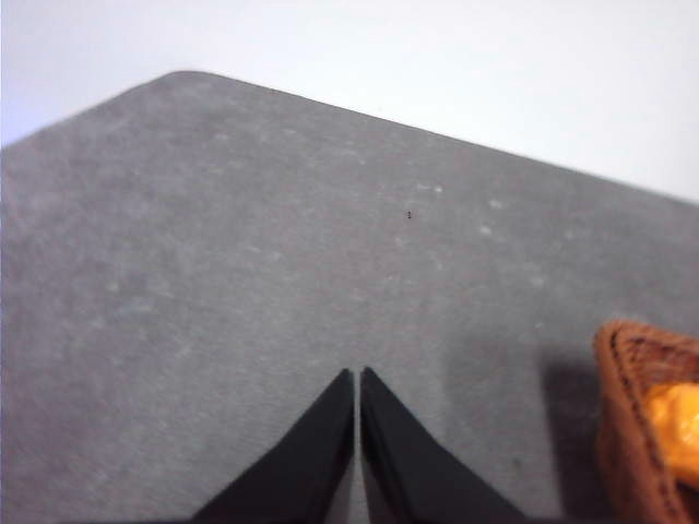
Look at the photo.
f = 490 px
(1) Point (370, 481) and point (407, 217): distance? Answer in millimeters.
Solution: 394 mm
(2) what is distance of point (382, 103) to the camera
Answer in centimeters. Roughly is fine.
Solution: 72 cm
